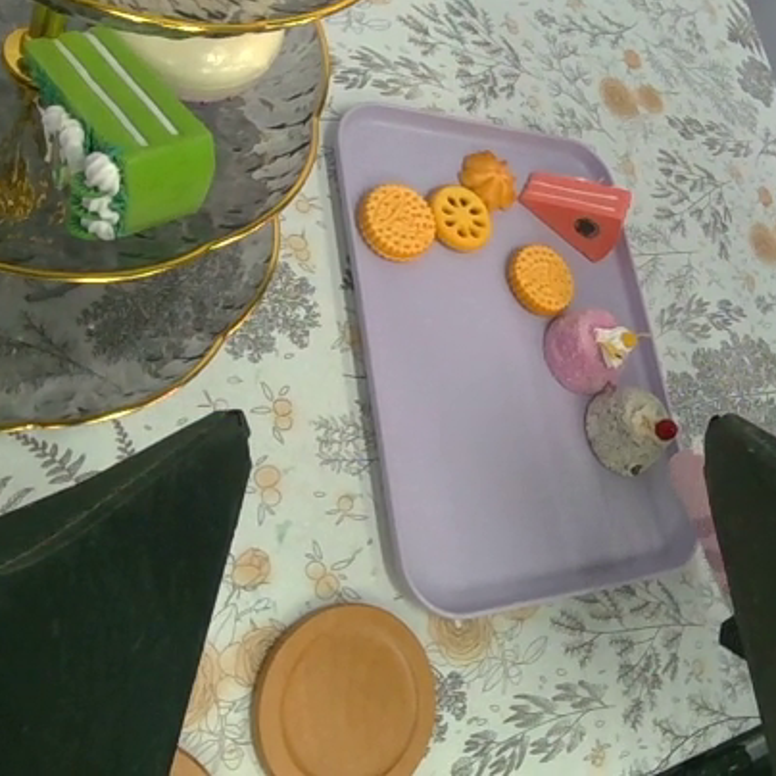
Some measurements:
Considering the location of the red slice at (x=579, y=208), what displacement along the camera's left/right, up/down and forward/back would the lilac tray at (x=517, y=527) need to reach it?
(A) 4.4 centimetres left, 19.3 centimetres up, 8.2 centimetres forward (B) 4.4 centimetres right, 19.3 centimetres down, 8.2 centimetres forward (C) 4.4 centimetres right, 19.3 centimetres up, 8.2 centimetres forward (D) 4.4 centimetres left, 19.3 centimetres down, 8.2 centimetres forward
(C) 4.4 centimetres right, 19.3 centimetres up, 8.2 centimetres forward
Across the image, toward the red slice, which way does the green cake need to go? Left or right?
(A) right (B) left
(A) right
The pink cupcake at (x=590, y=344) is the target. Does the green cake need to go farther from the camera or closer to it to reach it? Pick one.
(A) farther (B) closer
(A) farther
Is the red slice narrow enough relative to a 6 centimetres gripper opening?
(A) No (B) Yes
(B) Yes
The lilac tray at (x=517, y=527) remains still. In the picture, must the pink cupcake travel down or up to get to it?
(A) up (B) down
(B) down
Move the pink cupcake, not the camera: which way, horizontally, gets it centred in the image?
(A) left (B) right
(A) left
